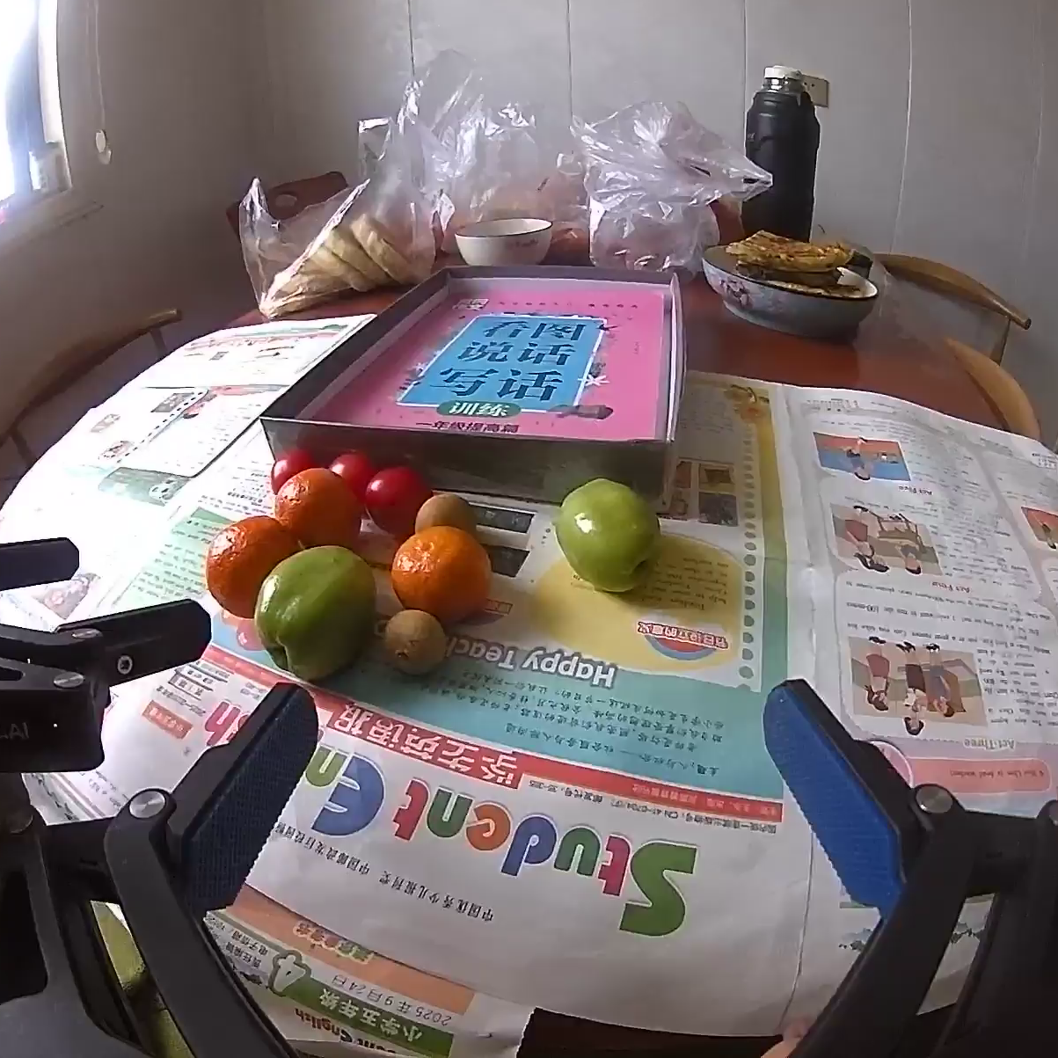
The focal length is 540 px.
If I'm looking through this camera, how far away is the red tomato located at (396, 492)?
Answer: 9.4 in.
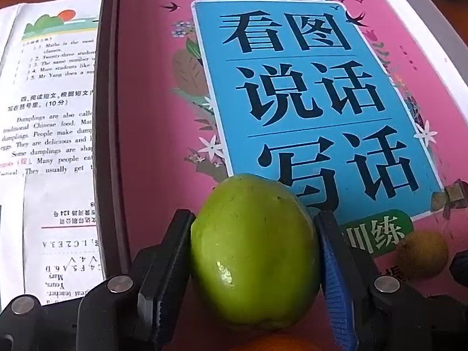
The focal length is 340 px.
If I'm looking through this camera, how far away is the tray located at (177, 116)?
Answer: 6.3 in.
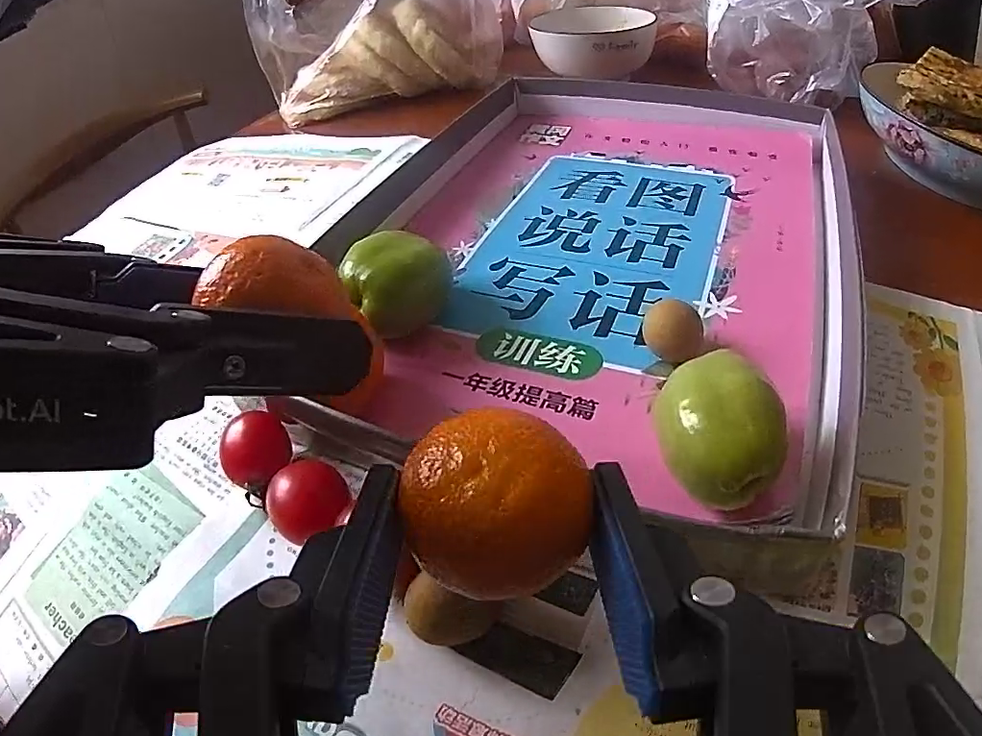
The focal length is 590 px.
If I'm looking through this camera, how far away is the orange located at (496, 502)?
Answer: 3.9 in.
